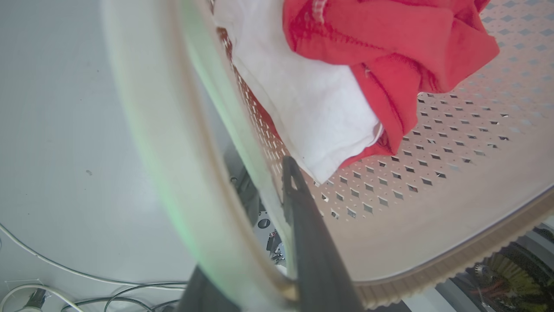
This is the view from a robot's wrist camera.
depth of point [350, 73] - 144 millimetres.
